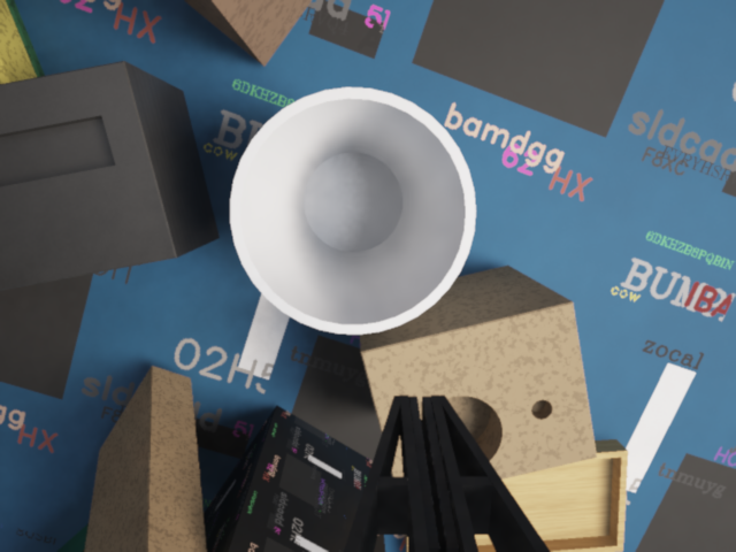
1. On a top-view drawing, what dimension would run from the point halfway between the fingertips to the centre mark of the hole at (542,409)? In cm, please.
6.1 cm.
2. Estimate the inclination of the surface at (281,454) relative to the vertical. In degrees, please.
0 degrees.
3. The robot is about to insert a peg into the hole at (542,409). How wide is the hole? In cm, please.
0.8 cm.
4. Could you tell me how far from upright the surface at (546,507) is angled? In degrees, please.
90 degrees.
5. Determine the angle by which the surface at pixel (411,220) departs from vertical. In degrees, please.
8 degrees.
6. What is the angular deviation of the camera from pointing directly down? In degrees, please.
12 degrees.
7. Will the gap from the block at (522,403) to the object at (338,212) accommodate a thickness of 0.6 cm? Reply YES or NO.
YES.
